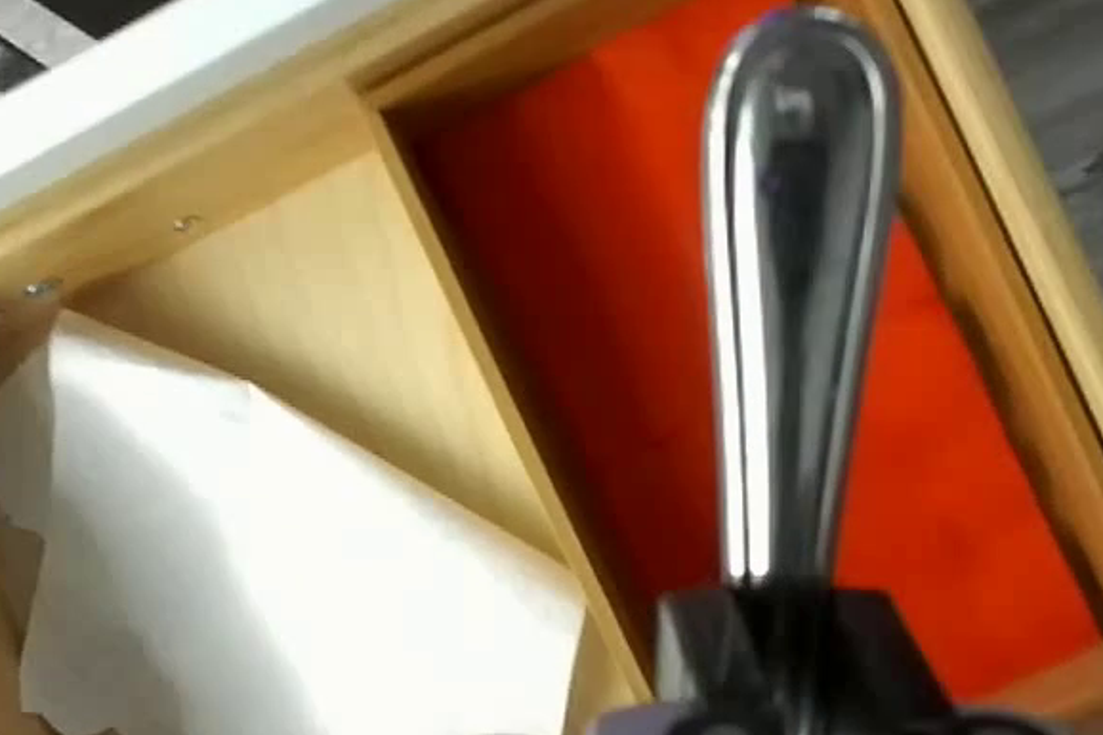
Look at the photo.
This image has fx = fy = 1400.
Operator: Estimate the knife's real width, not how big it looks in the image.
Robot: 1.9 cm
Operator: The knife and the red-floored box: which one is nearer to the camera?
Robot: the knife
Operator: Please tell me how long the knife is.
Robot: 6.4 cm
